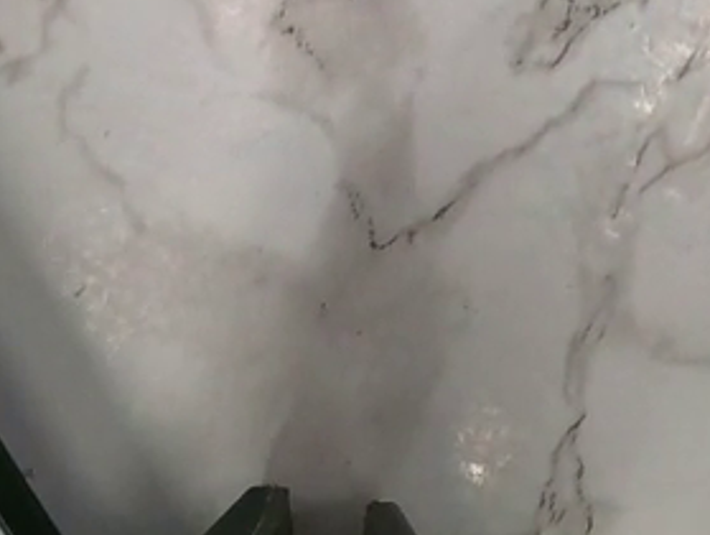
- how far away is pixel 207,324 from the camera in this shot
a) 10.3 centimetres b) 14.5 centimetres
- b) 14.5 centimetres
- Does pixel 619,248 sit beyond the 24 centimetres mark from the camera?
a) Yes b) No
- b) No
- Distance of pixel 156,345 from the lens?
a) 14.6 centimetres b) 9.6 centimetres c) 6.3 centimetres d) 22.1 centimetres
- a) 14.6 centimetres
